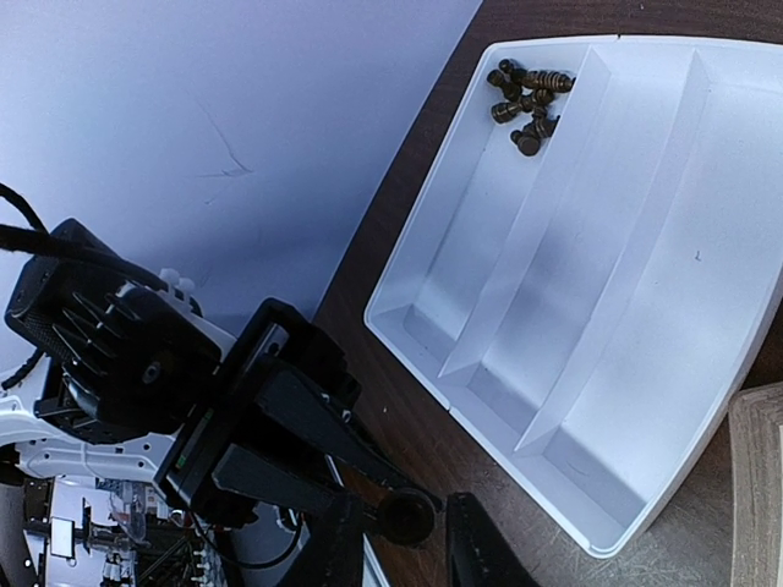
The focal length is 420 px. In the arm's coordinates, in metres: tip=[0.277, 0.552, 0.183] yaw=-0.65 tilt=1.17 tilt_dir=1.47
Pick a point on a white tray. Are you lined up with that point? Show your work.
White tray: at (578, 294)
Spot straight below the gripper: (639, 477)
Gap right in the image ≈ -0.017 m
Gap up in the image ≈ 0.115 m
Image right, in the arm's axes = (cos(yaw), sin(yaw)) = (cos(-0.65), sin(-0.65)) = (0.796, -0.605)
Image up, in the arm's axes = (-sin(yaw), cos(yaw)) = (0.605, 0.796)
Move = gap right × image right + gap up × image up = -0.017 × (0.796, -0.605) + 0.115 × (0.605, 0.796) = (0.056, 0.102) m
Target = tip + move = (0.277, 0.552) + (0.056, 0.102) = (0.333, 0.654) m
Length of the move = √(0.056² + 0.102²) = 0.116 m
Lined up (within 0.02 m)? 0.116 ≥ 0.02, so no
